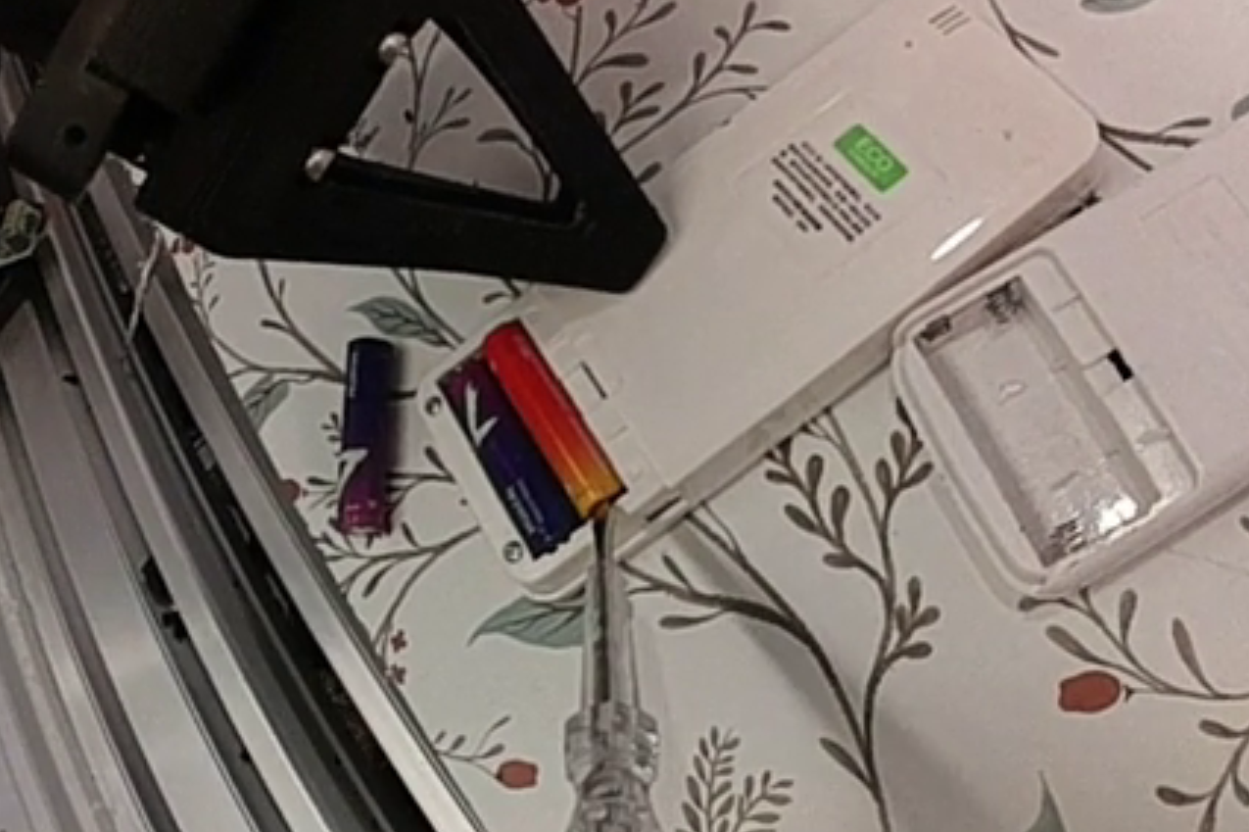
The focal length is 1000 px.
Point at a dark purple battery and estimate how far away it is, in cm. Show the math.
Pixel: (365, 436)
Edge pixels: (364, 533), (371, 339)
Size in pixels = sqrt((371 - 364)^2 + (533 - 339)^2) = 194 px
Actual size: about 4.3 cm
Distance = focal length * actual size / size in pixels = 1000 * 4.3 / 194 = 22.2 cm
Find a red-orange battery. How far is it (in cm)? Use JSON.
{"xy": [509, 348], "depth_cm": 19.2}
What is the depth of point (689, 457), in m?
0.17
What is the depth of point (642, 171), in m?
0.21
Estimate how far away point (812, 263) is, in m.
0.17
